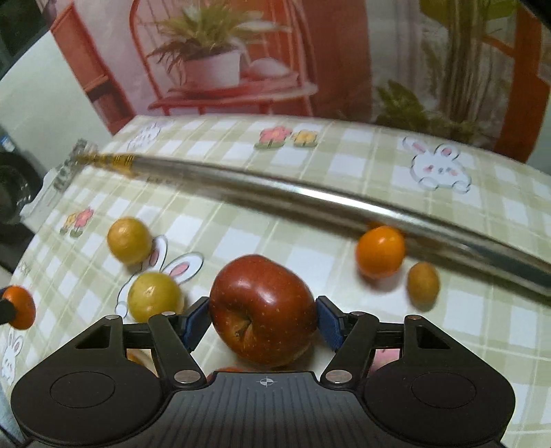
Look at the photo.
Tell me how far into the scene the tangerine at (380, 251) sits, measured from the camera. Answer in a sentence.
The camera's distance to the tangerine at (380, 251) comes out to 15.9 cm.
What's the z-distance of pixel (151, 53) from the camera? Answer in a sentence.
Measured from the camera, pixel (151, 53) is 46.0 cm away.
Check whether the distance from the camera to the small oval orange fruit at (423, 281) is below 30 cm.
Yep.
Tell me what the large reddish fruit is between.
The large reddish fruit is between the two black gripper fingers.
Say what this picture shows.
A black gripper is positioned around a reddish round fruit, with other small fruits scattered on a floral cloth nearby.
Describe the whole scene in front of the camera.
Several round fruits in red, orange and yellow tones lie on a pale cloth printed with flowers and dark leafy sprigs, with a shiny metal bar running across behind them. Black gripper fingers reach in from the bottom edge around a large reddish fruit. In the background there are a potted plant and a reddish wooden chair or stand.
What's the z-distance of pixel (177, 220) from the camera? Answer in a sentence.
The camera depth at pixel (177, 220) is 26.7 cm.
